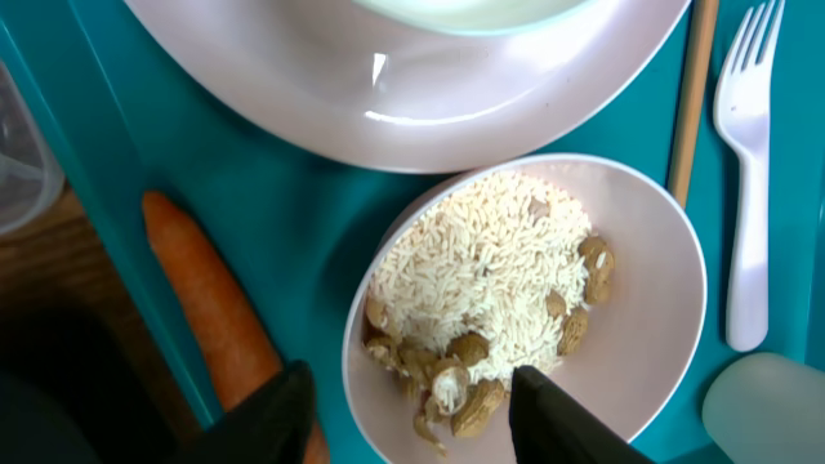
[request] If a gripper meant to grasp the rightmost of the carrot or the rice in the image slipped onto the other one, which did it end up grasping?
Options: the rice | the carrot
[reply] the carrot
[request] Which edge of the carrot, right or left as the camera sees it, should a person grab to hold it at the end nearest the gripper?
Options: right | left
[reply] right
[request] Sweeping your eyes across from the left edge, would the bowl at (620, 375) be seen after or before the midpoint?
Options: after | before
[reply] after
